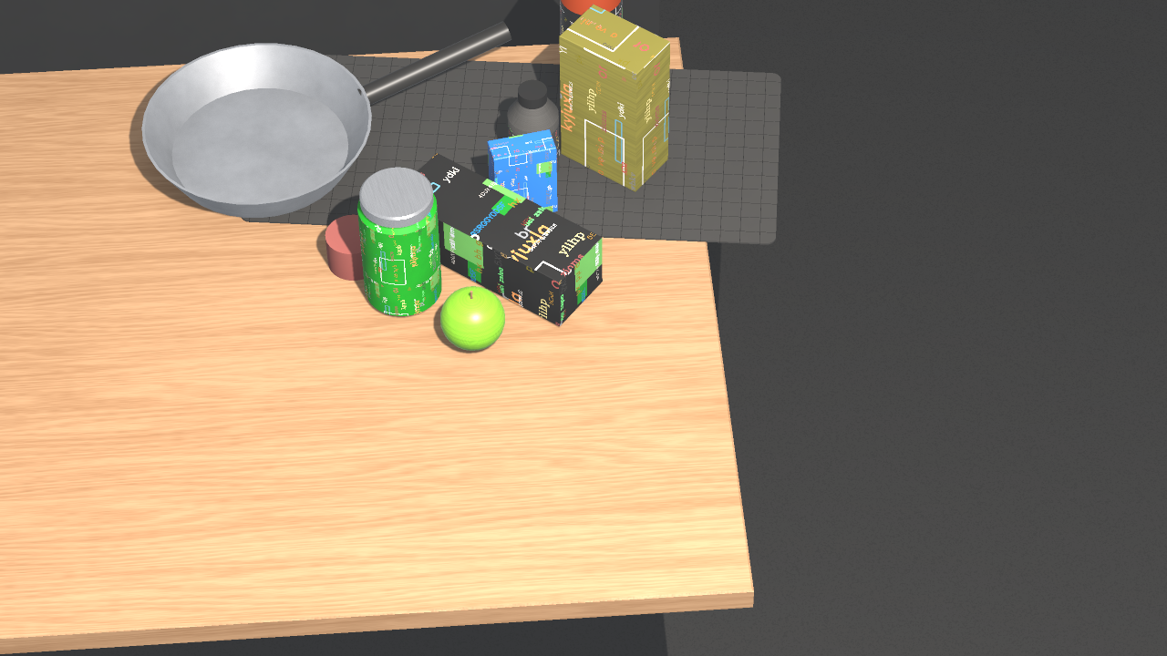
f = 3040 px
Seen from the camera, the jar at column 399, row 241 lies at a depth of 9.7 ft.
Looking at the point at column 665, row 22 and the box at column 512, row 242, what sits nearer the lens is the box at column 512, row 242.
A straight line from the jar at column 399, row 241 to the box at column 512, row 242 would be 0.4 ft long.
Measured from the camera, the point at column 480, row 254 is 10.0 ft away.
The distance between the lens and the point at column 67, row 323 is 10.0 ft.
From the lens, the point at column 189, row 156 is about 10.5 ft away.
